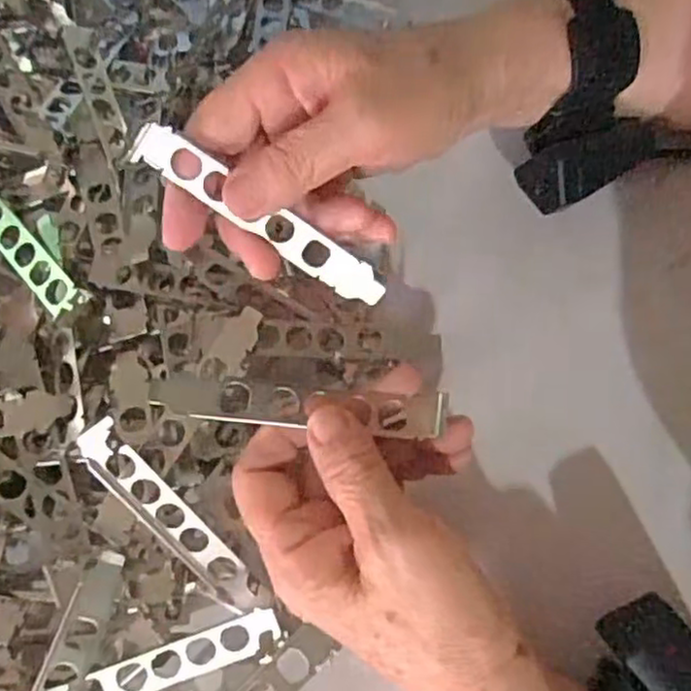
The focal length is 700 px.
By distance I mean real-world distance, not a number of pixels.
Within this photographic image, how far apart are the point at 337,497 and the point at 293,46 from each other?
0.177 m

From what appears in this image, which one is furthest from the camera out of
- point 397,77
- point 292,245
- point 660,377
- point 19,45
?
point 19,45

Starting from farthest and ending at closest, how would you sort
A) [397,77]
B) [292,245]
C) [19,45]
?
[19,45], [292,245], [397,77]

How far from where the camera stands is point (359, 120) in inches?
10.49

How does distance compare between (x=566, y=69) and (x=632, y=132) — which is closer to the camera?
(x=566, y=69)

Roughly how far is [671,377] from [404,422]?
0.159 m

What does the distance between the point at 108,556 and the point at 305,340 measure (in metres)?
0.132

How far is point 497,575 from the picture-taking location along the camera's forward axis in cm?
32.1

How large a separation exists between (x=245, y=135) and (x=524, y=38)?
12.7cm

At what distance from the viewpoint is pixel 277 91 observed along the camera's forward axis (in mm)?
282

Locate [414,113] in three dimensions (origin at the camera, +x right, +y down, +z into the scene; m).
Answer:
(0.027, -0.092, 0.275)

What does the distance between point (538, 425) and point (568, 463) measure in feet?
0.075

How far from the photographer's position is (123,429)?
0.334 meters

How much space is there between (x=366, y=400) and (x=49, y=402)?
0.481ft

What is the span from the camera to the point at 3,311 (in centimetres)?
35.1

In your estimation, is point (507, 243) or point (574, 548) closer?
point (574, 548)

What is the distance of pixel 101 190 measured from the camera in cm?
37.8

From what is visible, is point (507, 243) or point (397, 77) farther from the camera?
point (507, 243)

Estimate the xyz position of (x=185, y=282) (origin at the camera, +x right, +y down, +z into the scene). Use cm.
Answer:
(-8.1, -3.2, 35.4)

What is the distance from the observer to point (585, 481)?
0.339 m

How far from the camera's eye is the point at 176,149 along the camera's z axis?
11.11 inches

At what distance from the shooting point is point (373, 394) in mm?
292

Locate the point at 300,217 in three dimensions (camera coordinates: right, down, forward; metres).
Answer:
(-0.019, -0.054, 0.298)
